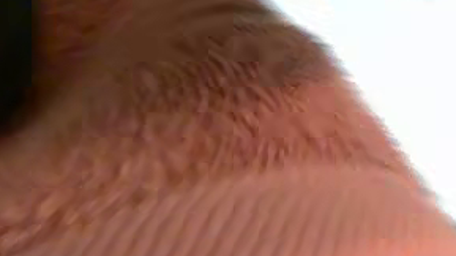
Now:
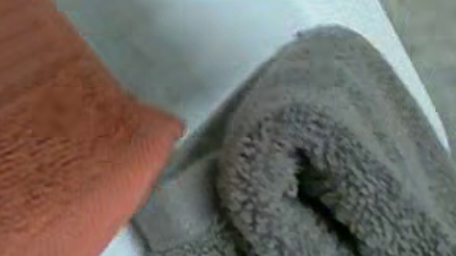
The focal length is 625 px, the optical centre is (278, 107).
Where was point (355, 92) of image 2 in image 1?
out of view
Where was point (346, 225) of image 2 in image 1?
out of view
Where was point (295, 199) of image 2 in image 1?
out of view
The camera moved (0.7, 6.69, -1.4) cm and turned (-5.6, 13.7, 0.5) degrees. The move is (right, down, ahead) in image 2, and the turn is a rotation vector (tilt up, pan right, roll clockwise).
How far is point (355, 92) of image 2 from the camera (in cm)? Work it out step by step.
In image 1: out of view, so can't triangulate
Depth ≈ 24.7 cm
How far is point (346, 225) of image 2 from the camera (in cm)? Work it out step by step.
In image 1: out of view, so can't triangulate
Depth ≈ 18.3 cm
